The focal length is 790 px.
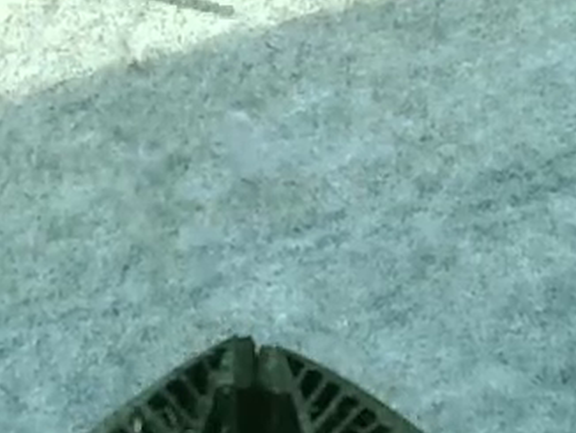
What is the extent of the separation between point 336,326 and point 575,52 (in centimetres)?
9.3

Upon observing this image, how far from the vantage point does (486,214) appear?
184mm

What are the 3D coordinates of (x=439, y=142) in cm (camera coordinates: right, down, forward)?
(3.7, -1.8, 19.5)

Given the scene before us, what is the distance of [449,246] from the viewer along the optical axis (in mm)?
182

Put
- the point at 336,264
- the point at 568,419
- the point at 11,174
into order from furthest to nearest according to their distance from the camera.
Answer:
the point at 11,174, the point at 336,264, the point at 568,419

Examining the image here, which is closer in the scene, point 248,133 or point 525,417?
point 525,417

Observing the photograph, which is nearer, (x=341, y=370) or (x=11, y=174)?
(x=341, y=370)

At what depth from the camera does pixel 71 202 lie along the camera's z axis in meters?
0.208

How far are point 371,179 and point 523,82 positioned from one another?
0.046 metres

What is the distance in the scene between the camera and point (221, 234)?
0.196m

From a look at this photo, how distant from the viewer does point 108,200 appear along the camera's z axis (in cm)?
20.6

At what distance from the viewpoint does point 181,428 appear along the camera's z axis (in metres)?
0.108

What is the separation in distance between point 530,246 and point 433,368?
3.6cm

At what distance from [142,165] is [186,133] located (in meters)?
0.014

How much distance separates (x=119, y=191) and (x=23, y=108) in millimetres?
42

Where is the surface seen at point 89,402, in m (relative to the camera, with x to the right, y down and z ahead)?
(-0.045, 0.042, 0.183)

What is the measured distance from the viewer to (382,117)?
20.2 cm

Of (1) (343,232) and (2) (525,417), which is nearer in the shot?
(2) (525,417)

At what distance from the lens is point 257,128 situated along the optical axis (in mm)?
208

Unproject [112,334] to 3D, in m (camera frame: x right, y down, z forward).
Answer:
(-0.041, 0.028, 0.189)

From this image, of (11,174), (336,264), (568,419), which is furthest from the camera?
(11,174)

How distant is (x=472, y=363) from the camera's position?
170mm

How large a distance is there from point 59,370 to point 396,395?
0.078 m
